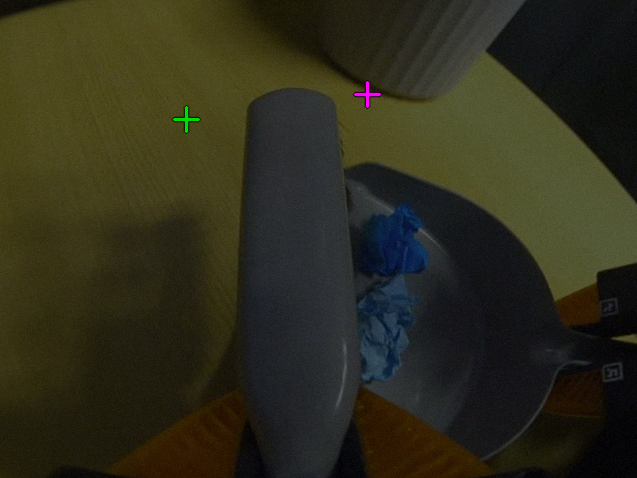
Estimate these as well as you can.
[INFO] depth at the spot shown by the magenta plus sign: 369 mm.
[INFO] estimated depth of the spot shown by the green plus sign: 300 mm.
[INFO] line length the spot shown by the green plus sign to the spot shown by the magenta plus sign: 176 mm.
